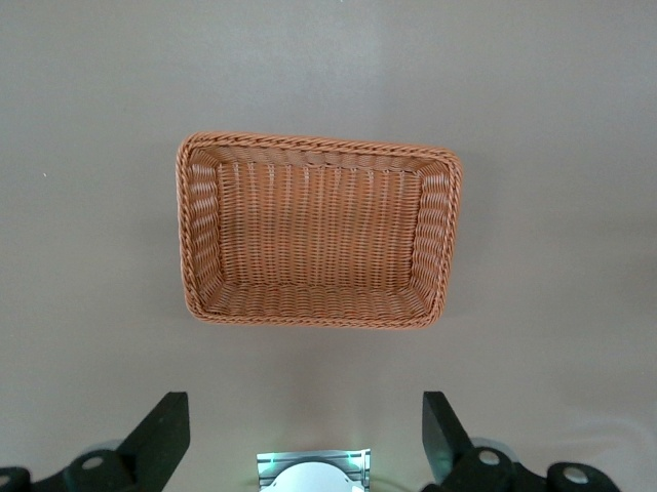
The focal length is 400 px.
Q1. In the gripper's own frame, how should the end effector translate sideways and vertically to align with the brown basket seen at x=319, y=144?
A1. Left: 0.4 cm / up: 16.0 cm.

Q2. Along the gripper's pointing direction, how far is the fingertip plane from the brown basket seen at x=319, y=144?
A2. 31.8 cm.

